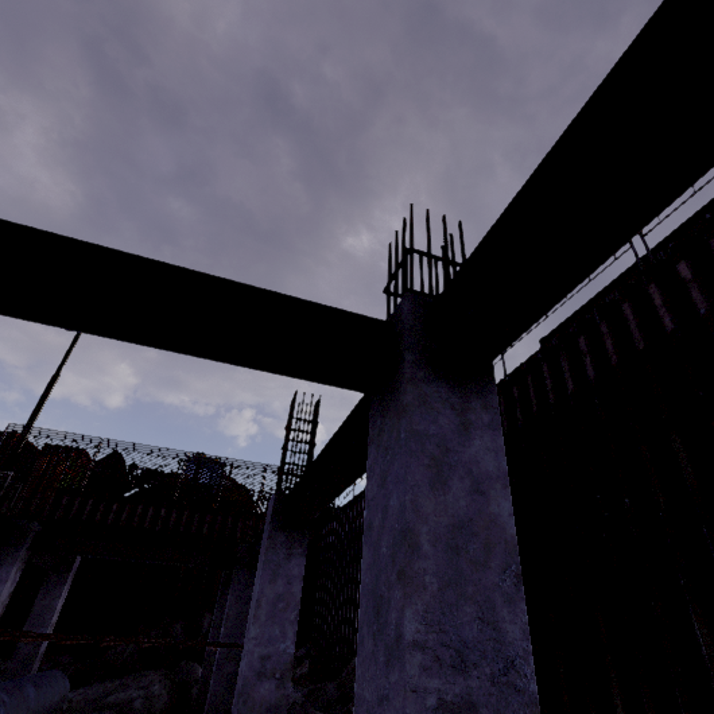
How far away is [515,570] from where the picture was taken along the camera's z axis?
2.06m

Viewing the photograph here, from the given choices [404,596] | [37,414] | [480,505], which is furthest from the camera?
[37,414]

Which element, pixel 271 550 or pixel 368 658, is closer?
pixel 368 658

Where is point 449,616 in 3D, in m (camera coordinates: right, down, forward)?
(0.40, 1.11, 1.86)

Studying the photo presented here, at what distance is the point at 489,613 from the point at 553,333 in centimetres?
1164

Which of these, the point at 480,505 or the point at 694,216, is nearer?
the point at 480,505

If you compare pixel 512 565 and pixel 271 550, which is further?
pixel 271 550

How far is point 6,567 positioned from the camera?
9329mm

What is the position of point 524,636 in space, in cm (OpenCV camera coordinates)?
(75, 124, 192)

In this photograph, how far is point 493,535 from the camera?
211 centimetres

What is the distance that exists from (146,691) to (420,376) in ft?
56.9

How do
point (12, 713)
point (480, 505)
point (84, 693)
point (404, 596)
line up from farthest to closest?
point (84, 693), point (12, 713), point (480, 505), point (404, 596)

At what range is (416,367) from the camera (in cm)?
249

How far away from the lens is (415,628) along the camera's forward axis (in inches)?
70.8

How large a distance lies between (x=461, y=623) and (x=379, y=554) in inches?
20.0

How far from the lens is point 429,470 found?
2.18m

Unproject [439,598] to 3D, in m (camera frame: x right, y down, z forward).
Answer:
(0.37, 1.05, 1.89)

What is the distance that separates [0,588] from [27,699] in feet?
16.1

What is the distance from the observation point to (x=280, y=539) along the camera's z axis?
6494 mm

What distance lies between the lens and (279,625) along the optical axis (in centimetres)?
596

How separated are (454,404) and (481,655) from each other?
1154mm

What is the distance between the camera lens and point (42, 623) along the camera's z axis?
507 inches

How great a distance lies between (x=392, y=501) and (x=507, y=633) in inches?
29.1
